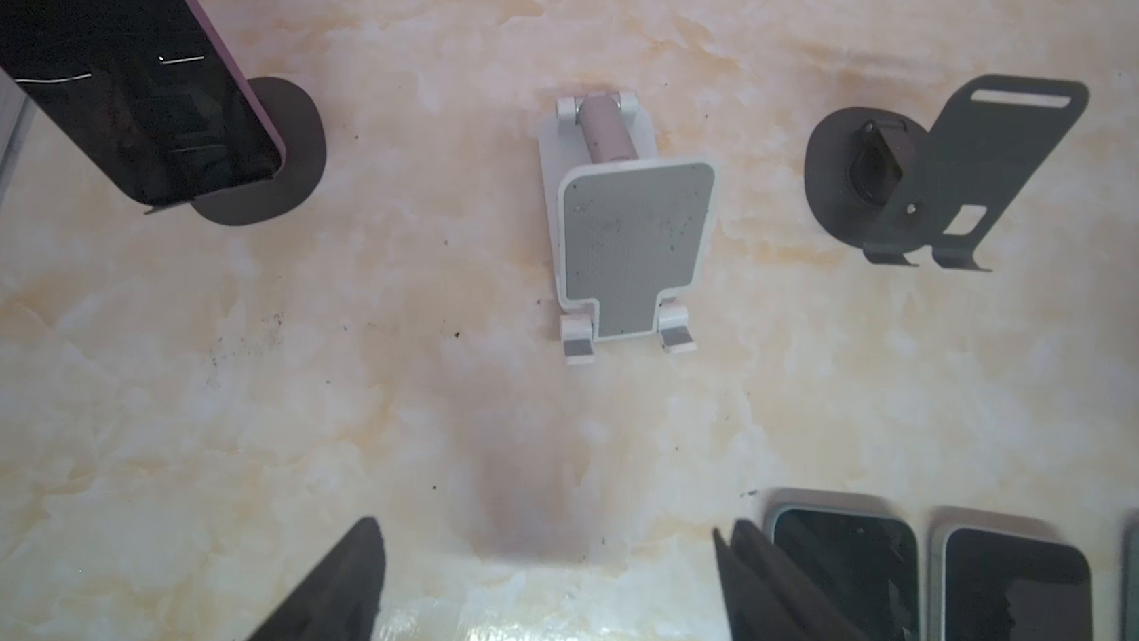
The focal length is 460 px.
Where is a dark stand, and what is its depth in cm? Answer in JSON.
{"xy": [1022, 120], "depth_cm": 18.9}
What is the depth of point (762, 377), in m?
0.244
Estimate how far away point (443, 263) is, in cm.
25.3
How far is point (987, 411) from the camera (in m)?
0.243
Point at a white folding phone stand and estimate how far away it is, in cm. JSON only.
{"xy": [629, 202], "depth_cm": 17.9}
